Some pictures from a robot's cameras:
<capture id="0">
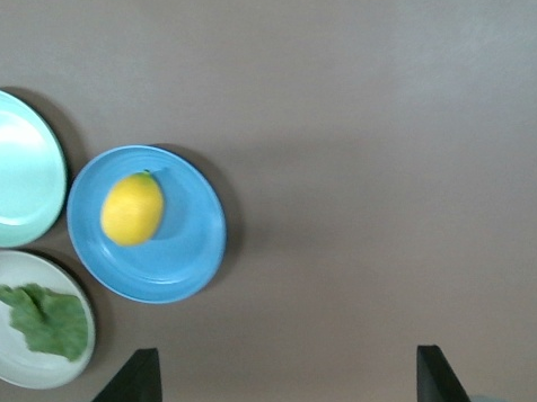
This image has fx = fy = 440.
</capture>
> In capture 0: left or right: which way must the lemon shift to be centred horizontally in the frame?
Right
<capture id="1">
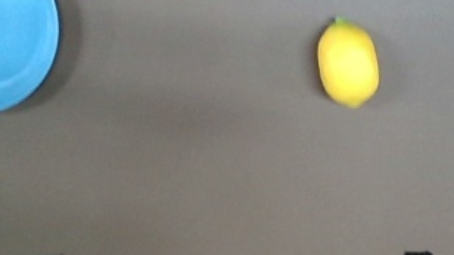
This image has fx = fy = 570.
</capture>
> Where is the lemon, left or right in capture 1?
Right
